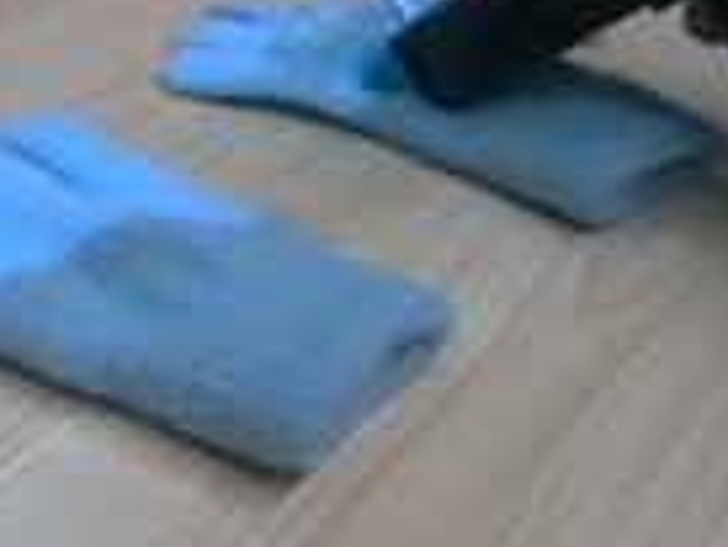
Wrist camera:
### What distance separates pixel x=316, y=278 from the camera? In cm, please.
It's about 21.1 cm away.

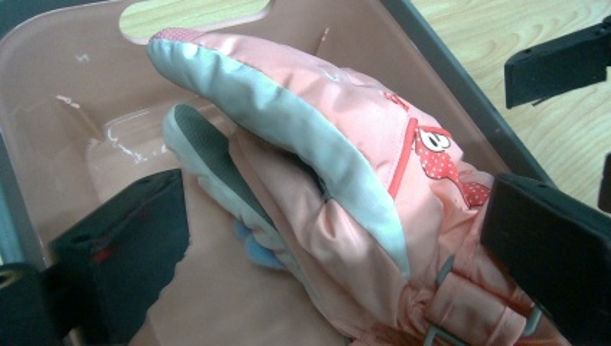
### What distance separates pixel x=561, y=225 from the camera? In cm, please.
It's about 6.5 cm away.

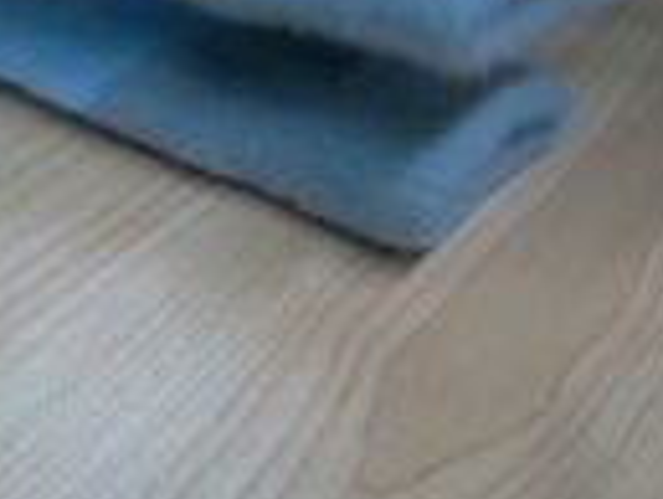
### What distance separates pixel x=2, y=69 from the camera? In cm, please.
It's about 20.1 cm away.

